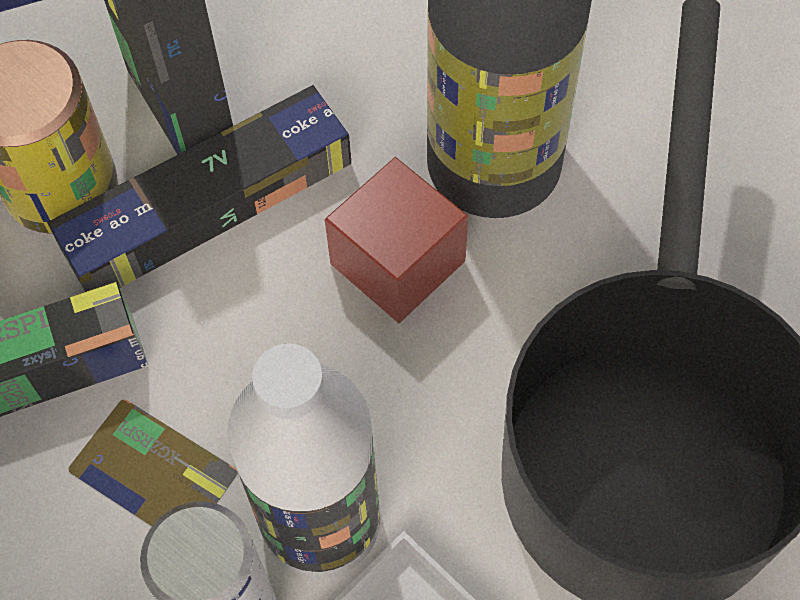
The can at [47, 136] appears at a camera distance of 30.0 inches.
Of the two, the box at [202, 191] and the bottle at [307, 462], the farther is the box.
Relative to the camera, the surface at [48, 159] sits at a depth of 30.6 inches.
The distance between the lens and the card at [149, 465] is 30.9 inches.
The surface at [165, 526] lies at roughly 24.8 inches from the camera.
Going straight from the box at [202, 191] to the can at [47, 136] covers 4.1 inches.
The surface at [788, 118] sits 34.8 inches from the camera.
